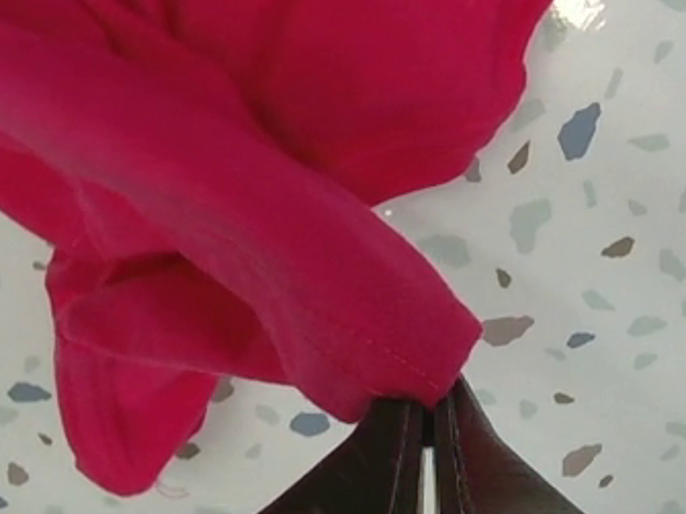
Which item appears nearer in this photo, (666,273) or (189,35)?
(189,35)

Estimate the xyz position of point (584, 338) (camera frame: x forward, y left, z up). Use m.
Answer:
(0.315, -0.097, -0.033)

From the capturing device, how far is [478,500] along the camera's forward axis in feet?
0.272

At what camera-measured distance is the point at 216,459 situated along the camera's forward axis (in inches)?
13.27

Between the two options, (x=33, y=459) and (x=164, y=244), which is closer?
(x=164, y=244)

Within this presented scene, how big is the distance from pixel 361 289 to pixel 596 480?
0.244m

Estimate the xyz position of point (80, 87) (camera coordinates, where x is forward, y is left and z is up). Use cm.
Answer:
(20.7, 6.4, 4.2)

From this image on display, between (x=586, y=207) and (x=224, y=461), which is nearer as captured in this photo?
(x=586, y=207)

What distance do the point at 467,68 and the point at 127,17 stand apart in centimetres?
10.5

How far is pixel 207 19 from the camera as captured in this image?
259 millimetres

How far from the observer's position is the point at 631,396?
1.066ft

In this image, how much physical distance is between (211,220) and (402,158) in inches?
4.42

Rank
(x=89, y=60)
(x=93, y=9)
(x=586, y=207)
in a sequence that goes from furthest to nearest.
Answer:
(x=586, y=207) > (x=93, y=9) > (x=89, y=60)

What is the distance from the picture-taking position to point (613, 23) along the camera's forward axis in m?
0.268

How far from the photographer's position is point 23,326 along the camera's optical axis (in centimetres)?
31.4

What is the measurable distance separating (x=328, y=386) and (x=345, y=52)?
141 millimetres

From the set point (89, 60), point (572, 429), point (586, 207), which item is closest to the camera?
point (89, 60)

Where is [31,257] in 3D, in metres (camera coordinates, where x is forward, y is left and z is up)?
(0.303, 0.111, 0.000)

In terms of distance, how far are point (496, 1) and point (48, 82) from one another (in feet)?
0.439

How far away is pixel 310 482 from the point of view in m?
0.091

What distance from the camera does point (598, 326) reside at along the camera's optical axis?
12.31 inches

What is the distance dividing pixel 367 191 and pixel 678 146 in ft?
0.377

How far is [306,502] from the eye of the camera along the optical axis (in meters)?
0.084
